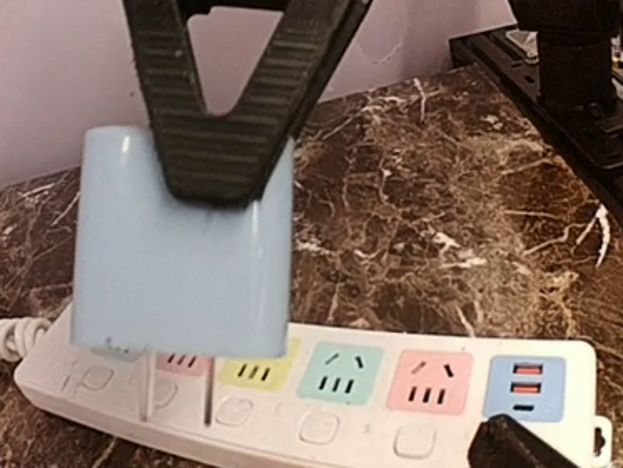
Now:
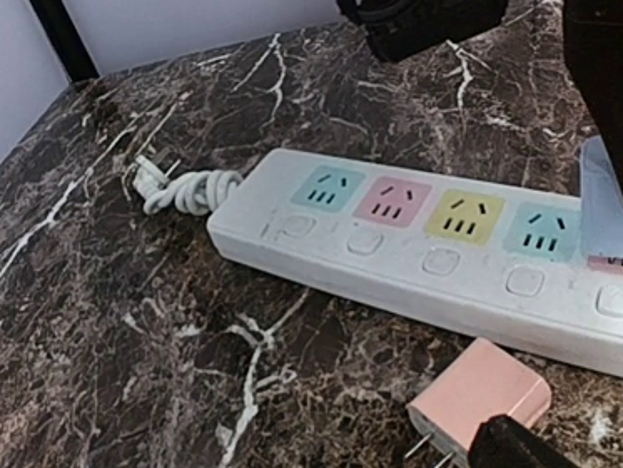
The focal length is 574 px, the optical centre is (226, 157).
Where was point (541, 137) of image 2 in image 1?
[352, 260]
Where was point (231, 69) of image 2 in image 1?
[53, 200]
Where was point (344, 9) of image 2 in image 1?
moved
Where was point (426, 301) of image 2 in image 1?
[221, 453]
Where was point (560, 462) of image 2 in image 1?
on the gripper
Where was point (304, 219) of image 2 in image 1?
[103, 370]
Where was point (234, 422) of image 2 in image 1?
out of view
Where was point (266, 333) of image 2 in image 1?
out of view
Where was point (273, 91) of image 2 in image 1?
hidden
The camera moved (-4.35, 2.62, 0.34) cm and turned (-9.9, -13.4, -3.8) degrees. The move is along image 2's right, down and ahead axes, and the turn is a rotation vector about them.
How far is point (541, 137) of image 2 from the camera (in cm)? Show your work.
In image 1: (352, 260)
Lens distortion: too large to triangulate
Estimated depth ≈ 33.1 cm
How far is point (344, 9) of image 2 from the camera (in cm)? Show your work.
In image 1: it moved, so can't triangulate
Estimated depth ≈ 19.4 cm
